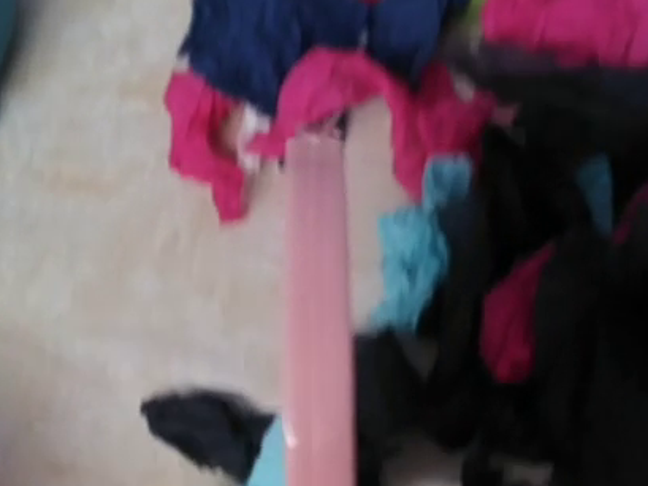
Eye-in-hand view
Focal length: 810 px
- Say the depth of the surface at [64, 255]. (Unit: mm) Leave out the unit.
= 358
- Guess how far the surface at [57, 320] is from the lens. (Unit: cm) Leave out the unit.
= 35
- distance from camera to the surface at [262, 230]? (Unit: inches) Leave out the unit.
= 13
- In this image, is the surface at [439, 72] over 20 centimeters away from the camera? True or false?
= True.
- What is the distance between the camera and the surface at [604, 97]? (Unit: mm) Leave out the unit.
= 240
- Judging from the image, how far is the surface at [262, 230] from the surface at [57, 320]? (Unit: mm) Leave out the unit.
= 104
